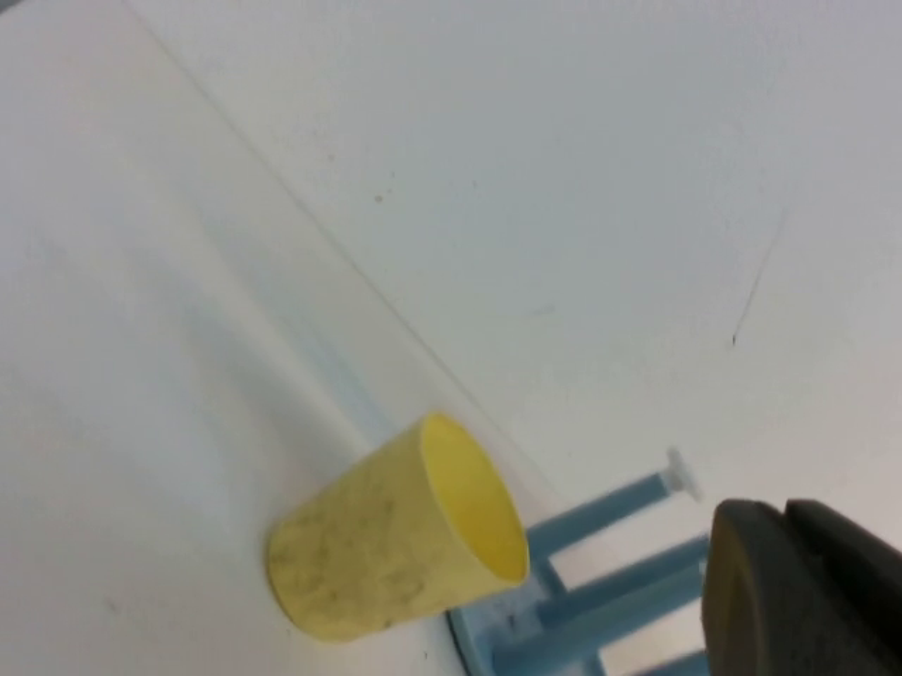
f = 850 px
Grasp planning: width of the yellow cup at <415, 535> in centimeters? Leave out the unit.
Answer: 5.9
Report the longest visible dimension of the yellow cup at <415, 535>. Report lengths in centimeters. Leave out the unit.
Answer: 10.3
